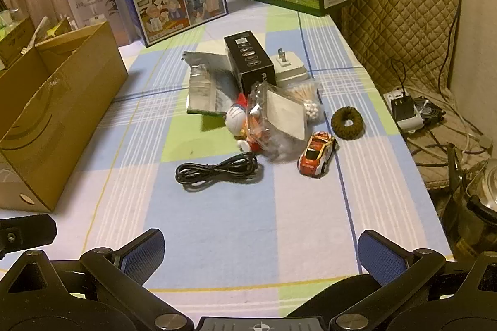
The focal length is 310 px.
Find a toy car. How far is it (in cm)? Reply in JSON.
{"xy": [318, 154], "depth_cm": 33.9}
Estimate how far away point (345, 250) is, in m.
0.277
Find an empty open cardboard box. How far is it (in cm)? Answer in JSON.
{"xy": [34, 129], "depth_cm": 32.0}
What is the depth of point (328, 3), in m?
0.635
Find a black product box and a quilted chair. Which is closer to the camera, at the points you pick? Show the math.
Black product box: pixel (249, 63), depth ≈ 38.3 cm
Quilted chair: pixel (402, 5), depth ≈ 76.0 cm
Comparison: 38.3 < 76.0
Closer to the camera: black product box
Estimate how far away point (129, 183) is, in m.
0.373
